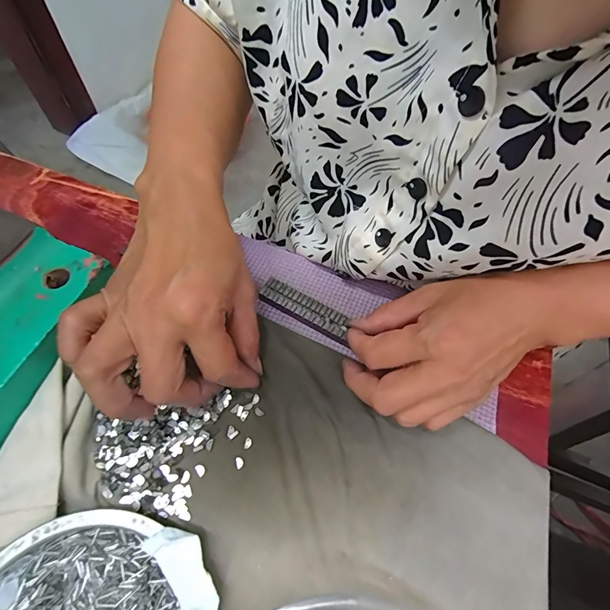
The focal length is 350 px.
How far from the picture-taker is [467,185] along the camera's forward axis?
176 mm

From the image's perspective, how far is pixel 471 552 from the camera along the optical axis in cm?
19.8

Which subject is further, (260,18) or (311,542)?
(260,18)

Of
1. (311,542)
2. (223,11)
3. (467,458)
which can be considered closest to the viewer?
(311,542)

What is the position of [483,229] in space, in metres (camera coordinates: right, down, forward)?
(0.093, -0.039, 0.183)

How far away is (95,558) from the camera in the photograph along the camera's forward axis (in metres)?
0.184

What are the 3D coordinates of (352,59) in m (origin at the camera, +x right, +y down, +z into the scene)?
(0.025, -0.130, 0.189)

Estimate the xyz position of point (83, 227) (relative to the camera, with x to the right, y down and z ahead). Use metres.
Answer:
(-0.194, -0.067, 0.313)

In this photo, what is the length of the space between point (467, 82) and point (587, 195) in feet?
0.239

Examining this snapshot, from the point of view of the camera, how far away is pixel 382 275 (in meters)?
0.250

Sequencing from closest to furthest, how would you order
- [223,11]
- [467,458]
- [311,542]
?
[311,542], [467,458], [223,11]

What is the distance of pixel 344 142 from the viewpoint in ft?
0.730

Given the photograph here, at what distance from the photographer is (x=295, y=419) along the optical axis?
225 millimetres

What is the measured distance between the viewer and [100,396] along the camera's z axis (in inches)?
6.69

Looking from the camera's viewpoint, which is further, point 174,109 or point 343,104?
point 174,109

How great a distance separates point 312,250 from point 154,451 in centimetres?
17.9

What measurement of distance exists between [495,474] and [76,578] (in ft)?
0.790

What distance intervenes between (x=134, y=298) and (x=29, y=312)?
0.259ft

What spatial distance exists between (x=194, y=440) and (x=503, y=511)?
0.628 ft

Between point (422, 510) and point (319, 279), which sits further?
point (319, 279)

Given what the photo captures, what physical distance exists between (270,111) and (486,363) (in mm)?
226

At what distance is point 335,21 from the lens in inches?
7.24

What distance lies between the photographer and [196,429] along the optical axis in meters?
0.221
